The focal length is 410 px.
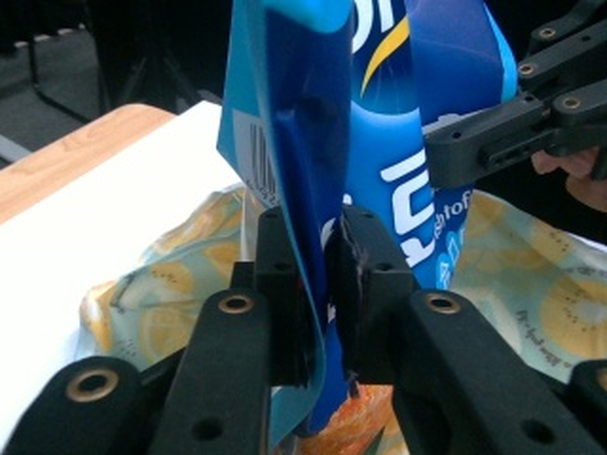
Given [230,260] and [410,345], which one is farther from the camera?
[230,260]

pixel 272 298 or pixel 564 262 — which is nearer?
pixel 272 298

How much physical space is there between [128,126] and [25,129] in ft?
4.25

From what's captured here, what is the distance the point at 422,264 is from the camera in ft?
0.41

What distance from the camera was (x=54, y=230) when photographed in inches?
11.21

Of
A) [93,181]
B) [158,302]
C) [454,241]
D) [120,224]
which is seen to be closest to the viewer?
[454,241]

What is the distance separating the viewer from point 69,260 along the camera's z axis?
0.876 ft

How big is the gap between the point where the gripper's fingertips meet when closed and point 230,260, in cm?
13.1

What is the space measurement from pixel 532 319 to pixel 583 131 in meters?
0.13

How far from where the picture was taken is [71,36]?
2.04 metres

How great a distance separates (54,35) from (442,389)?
2540mm

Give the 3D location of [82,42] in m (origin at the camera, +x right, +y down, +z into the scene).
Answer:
(-1.119, -0.936, 2.002)

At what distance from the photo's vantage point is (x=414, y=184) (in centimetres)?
11.8

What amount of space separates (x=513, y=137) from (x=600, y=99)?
2.6 cm

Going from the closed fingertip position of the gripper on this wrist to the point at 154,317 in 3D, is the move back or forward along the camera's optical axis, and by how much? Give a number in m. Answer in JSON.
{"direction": "forward", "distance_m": 0.089}

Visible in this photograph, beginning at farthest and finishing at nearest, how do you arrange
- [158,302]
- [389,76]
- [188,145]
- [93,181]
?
[188,145]
[93,181]
[158,302]
[389,76]

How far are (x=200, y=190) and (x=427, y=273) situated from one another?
0.793 ft

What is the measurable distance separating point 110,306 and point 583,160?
219mm

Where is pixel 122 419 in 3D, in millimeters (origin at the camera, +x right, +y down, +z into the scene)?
(-22, 24, 49)

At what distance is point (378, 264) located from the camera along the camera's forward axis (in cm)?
7.7

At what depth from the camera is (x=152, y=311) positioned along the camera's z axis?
205mm

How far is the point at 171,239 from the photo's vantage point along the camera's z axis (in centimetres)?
24.2

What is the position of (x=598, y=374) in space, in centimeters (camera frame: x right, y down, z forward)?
(4.1, 2.0, 5.9)

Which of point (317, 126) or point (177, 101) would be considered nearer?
point (317, 126)

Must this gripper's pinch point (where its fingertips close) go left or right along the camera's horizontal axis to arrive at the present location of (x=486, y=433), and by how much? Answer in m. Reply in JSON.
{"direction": "right", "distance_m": 0.019}

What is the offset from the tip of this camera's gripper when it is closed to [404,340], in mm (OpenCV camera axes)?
(15, 12, -42)

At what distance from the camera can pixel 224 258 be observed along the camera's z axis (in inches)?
9.29
